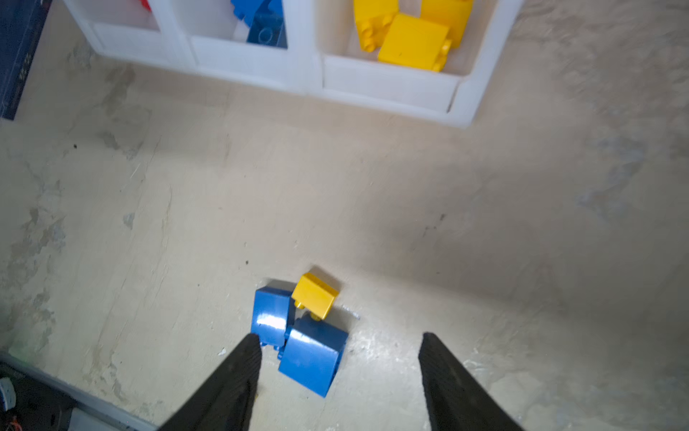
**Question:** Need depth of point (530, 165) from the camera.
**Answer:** Point (530, 165) sits about 175 mm away.

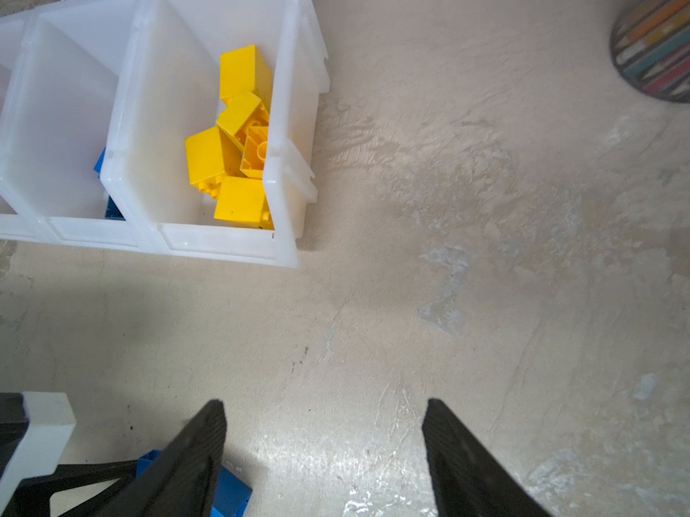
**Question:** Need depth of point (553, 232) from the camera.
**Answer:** Point (553, 232) sits about 200 mm away.

